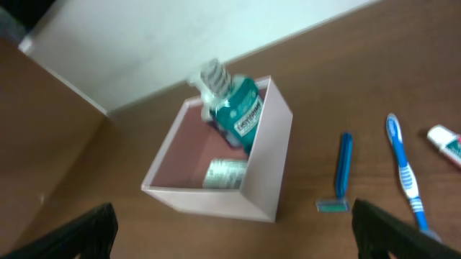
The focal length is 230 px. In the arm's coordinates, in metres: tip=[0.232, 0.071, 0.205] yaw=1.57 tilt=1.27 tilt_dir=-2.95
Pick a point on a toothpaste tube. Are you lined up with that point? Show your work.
Toothpaste tube: pixel (442, 137)
Going straight down, the gripper lands: below the picture
Error right in the picture ≈ 0.145 m
Error up in the picture ≈ 0.125 m
Picture right, in the arm's axes = (cos(yaw), sin(yaw)) = (cos(1.57), sin(1.57)) = (0.001, 1.000)
Picture up, in the arm's axes = (-sin(yaw), cos(yaw)) = (-1.000, 0.001)
Move = error right * picture right + error up * picture up = 0.145 * (0.001, 1.000) + 0.125 * (-1.000, 0.001) = (-0.125, 0.145) m
Target = tip + move = (0.232, 0.071) + (-0.125, 0.145) = (0.107, 0.216) m
Distance to move = sqrt((-0.125)^2 + 0.145^2) = 0.191 m
Lined up (within 0.02 m)? 0.191 >= 0.02, so no
